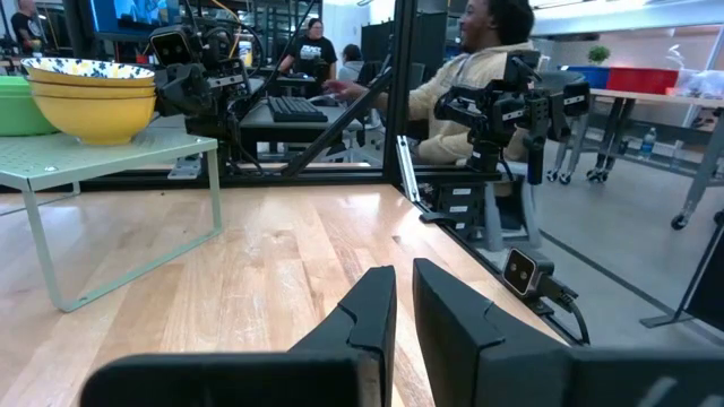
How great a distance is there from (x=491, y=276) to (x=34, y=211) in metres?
0.483

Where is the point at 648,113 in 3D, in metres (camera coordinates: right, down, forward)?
(2.472, -0.816, 3.154)

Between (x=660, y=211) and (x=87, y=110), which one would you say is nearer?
(x=87, y=110)

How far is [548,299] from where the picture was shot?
0.406 m

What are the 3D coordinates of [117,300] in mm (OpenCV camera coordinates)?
(-255, 96, 373)

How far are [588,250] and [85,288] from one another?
2275 mm

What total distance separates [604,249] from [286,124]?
77.58 inches

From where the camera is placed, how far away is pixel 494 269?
477 mm

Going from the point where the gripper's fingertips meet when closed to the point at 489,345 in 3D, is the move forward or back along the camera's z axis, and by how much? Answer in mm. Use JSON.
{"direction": "back", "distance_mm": 51}

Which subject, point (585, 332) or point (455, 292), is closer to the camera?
point (455, 292)

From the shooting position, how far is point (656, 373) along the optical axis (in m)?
0.035

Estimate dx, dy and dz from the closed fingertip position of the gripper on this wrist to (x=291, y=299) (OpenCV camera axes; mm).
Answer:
(-91, 81, 290)

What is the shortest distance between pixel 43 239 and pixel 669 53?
4315 mm

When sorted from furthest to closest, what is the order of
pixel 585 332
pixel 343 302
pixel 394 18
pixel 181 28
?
pixel 394 18 → pixel 181 28 → pixel 585 332 → pixel 343 302

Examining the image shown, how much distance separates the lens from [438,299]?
0.079m

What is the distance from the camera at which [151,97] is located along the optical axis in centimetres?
40.1

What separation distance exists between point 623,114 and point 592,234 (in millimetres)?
1547

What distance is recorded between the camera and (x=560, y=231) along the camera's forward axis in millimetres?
2274

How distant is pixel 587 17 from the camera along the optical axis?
3545mm

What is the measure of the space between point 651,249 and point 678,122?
160.0 centimetres

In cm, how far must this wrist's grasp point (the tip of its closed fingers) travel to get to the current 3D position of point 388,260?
38.8

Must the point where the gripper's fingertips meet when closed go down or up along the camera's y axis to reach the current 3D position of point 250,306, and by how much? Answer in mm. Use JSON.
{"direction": "down", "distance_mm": 85}

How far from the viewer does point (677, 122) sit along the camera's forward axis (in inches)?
118.66

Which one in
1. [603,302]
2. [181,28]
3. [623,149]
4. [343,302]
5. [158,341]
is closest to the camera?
[343,302]

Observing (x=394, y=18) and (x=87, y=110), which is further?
(x=394, y=18)

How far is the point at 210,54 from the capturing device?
1.861 ft

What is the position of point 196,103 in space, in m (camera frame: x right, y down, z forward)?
(-0.234, -0.144, 0.505)
